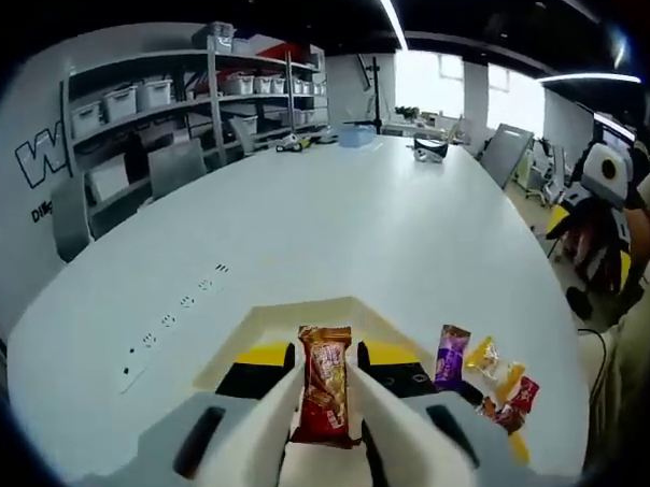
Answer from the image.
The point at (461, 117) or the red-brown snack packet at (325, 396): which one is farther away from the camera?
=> the point at (461, 117)
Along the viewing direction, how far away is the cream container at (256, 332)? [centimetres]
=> 22 cm
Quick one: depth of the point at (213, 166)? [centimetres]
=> 205 cm
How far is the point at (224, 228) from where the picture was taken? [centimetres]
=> 45 cm
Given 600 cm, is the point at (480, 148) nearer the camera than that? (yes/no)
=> yes
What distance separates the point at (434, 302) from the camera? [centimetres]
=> 26 cm
